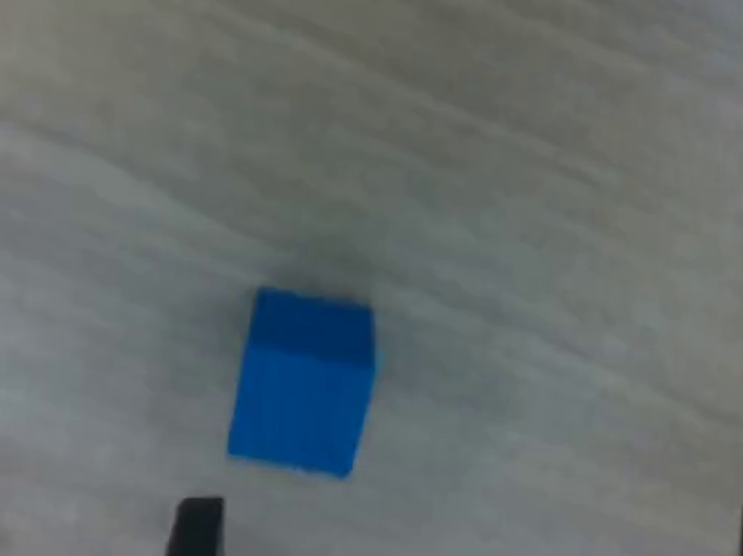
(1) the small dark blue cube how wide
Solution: Something like 2.5 cm.
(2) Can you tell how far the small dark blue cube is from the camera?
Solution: The camera is 16.7 cm from the small dark blue cube.
